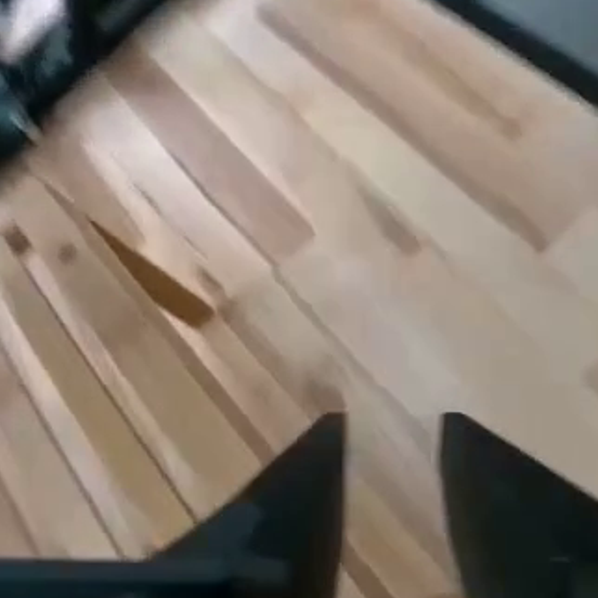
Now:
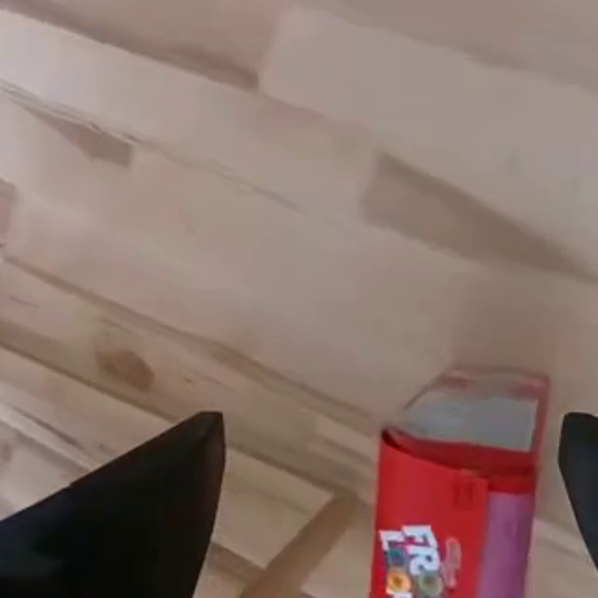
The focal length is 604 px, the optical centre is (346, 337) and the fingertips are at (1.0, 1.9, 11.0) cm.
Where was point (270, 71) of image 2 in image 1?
[560, 246]
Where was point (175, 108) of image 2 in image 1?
[470, 235]
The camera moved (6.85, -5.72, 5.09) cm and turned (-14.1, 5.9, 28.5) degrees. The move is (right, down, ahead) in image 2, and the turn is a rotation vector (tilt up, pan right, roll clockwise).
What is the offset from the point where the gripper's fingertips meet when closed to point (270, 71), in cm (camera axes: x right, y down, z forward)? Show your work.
In image 1: (560, 246)
Lens distortion: small
With the camera's turn undone = (560, 246) rotated by (14.1, -5.9, -28.5) degrees = (400, 11)
Parallax in x = 400 - 270 = 130 px
Pixels from centre = 400 - 346 = 54 px
Depth = (focal length * move right - pixels from centre * move ahead) / parallax = (604 * 6.85 - 54 * 5.09) / 130 = (4137.4 - 274.86) / 130 = 3862.54 / 130 = 29.7 cm
Right of the camera = (x - centre x) * depth / focal length = (270 - 346) * 29.7 / 604 = -3.7 cm
Down from the camera = (y - centre y) * depth / focal length = (71 - 337) * 29.7 / 604 = -13.1 cm
From the fingertips = (right, down, depth) - fingertips = (-3.7, -13.1, 29.7) - (1.0, 1.9, 11.0) = (-4.7, -15.0, 18.7) cm
Between the fingers? no
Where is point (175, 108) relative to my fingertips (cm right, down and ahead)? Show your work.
In image 1: (470, 235)
Lens distortion: small
With the camera's turn undone = (470, 235) rotated by (14.1, -5.9, -28.5) degrees = (310, 44)
Parallax in x = 310 - 175 = 135 px
Pixels from centre = 310 - 346 = -36 px
Depth = (focal length * move right - pixels from centre * move ahead) / parallax = (604 * 6.85 - (-36) * 5.09) / 135 = (4137.4 - (-183.24)) / 135 = 4320.64 / 135 = 32.0 cm
Right of the camera = (x - centre x) * depth / focal length = (175 - 346) * 32.0 / 604 = -9.1 cm
Down from the camera = (y - centre y) * depth / focal length = (108 - 337) * 32.0 / 604 = -12.1 cm
From the fingertips = (right, down, depth) - fingertips = (-9.1, -12.1, 32.0) - (1.0, 1.9, 11.0) = (-10.1, -14.0, 21.0) cm
Between the fingers? no
